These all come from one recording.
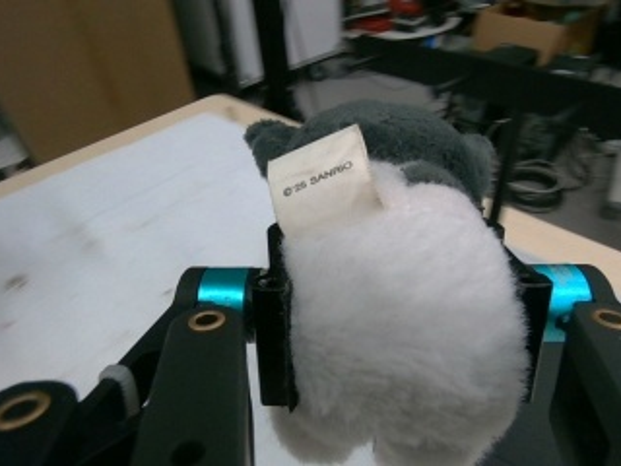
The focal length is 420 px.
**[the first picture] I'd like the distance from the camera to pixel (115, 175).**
0.558 meters

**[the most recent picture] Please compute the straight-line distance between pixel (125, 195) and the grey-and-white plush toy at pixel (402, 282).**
0.512 meters

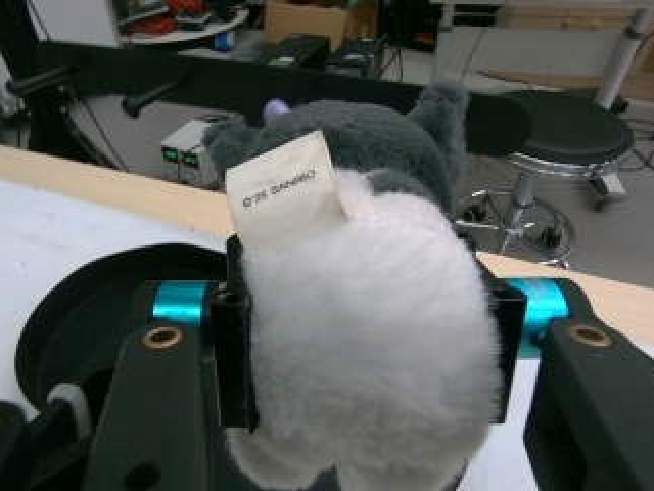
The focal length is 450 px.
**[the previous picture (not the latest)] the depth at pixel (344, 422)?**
0.074 meters

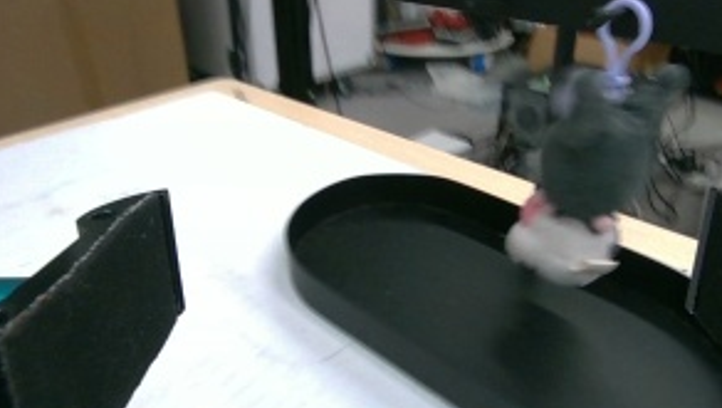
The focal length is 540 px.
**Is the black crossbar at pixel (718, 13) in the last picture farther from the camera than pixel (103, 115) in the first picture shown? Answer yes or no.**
No

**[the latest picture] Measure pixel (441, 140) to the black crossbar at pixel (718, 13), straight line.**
1.595 meters

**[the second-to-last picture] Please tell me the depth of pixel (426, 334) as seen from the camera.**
0.070 meters

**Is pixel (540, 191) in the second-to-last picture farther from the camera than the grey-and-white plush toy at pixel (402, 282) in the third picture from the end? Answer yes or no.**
Yes

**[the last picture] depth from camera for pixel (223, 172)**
0.515 meters

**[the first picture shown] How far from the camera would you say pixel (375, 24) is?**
2.712 meters

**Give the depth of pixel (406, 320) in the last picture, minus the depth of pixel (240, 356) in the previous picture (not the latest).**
0.254 meters

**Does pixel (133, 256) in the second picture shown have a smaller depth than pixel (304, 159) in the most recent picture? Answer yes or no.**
Yes

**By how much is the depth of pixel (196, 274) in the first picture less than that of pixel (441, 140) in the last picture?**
1.726 meters

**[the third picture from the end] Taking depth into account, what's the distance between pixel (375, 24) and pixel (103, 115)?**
1.785 meters

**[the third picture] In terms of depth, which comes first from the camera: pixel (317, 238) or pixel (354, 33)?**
Pixel (317, 238)

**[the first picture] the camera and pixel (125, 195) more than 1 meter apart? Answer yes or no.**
No

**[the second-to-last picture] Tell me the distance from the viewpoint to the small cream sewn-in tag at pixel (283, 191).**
0.082 meters

